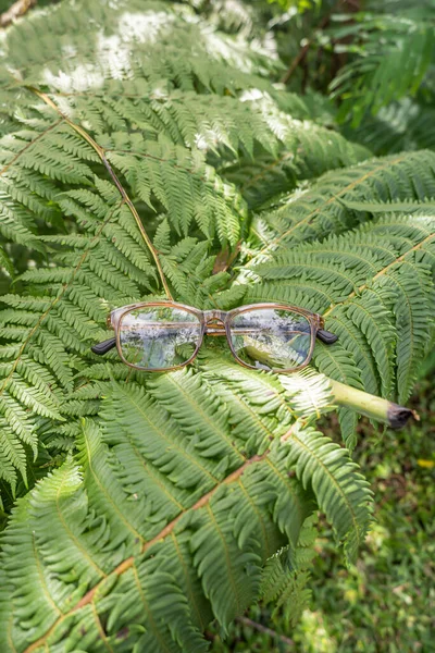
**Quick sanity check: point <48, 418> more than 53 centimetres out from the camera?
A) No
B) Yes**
A

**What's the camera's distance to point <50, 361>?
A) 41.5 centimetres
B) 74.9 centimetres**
A

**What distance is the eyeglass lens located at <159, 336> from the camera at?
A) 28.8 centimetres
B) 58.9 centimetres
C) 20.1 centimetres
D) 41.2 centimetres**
D

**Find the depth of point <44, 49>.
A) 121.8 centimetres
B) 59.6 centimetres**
B

